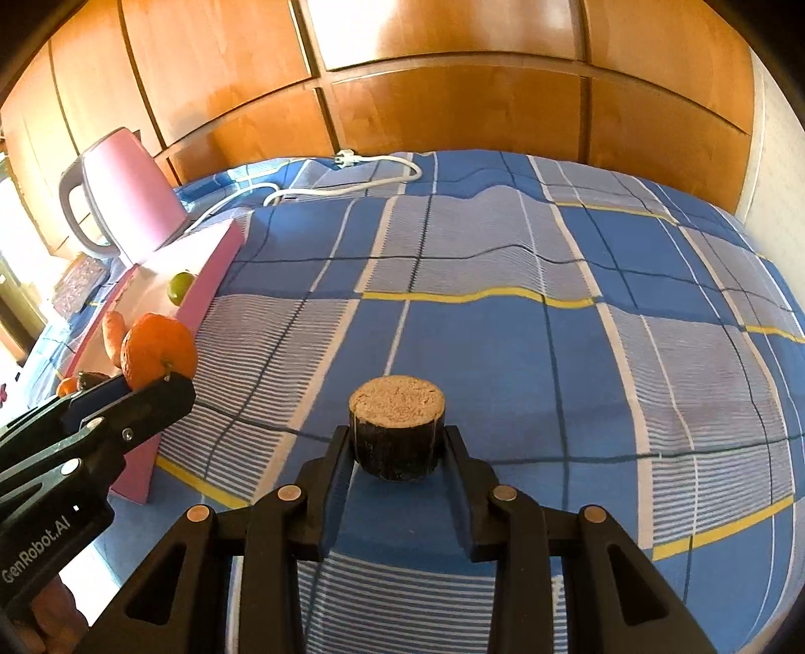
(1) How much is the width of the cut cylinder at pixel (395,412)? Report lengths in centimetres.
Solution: About 3.2 cm across.
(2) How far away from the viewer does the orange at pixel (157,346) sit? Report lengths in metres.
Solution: 0.099 m from the camera.
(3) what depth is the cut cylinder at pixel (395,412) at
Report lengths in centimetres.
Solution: Estimated at 10.2 cm.
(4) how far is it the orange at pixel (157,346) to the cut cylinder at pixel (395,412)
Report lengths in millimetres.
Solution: They're about 100 mm apart.
